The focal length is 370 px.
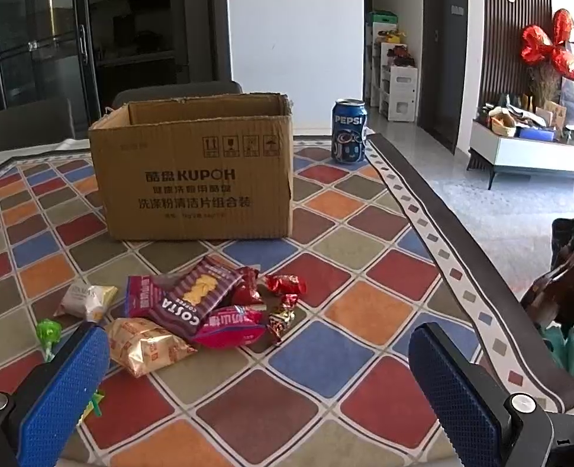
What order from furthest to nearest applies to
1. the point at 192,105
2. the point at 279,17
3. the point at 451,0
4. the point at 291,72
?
1. the point at 451,0
2. the point at 291,72
3. the point at 279,17
4. the point at 192,105

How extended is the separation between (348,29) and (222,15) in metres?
0.549

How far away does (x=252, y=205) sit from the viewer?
0.406 m

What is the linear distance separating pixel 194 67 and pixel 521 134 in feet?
6.704

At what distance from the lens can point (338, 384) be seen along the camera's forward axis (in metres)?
0.259

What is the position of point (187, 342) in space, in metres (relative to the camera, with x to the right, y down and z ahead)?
(-0.080, 0.090, 0.282)

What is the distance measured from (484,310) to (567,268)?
24.0 cm

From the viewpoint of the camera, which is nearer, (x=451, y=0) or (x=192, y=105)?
(x=192, y=105)

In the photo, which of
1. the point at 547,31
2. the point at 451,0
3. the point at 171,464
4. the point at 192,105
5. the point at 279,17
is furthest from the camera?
the point at 451,0

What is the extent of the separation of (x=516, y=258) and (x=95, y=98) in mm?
2269

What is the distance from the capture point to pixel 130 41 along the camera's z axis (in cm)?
310.0

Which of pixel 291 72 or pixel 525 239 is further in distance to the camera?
pixel 525 239

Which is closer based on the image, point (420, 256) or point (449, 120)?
point (420, 256)

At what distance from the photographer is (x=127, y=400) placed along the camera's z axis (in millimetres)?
241

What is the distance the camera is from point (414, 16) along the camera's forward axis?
3079 millimetres

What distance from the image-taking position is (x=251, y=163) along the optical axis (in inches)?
14.92

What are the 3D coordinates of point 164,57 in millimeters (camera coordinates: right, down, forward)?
(-1145, -1661, 3031)

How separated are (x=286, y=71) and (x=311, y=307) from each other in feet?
4.505

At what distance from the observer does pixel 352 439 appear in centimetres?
21.8

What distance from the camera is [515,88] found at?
216.9 cm

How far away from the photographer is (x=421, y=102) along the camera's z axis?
333.2 cm

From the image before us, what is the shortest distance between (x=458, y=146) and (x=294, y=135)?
7.883 feet

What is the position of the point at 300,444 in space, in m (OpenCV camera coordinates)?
(0.012, 0.141, 0.215)
